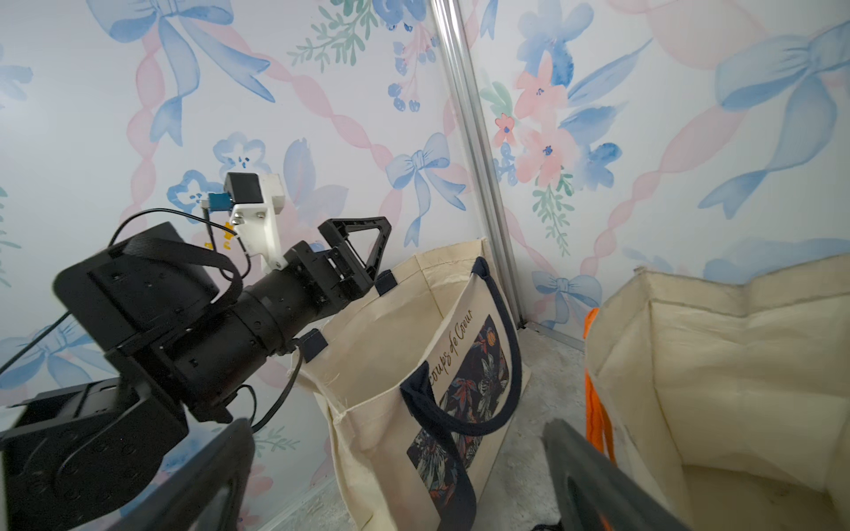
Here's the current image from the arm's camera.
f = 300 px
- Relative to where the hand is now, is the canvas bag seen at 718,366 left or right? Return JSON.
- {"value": "right"}
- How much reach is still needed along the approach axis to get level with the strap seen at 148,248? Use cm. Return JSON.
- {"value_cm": 11.3}
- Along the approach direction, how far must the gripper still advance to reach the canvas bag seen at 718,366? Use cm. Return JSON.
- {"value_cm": 13.7}
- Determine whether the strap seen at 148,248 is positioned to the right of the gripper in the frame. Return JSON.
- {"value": false}
